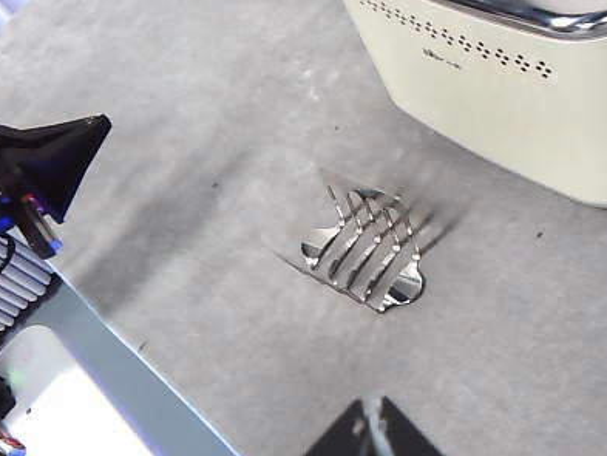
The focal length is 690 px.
The distance from the camera to the spot at pixel (x=243, y=325) is 54.1 cm.
From the viewpoint of this photo, the spot at pixel (x=195, y=385) is 53.3 cm away.
The distance between the lens and the spot at pixel (x=377, y=190) is 54.4 cm.
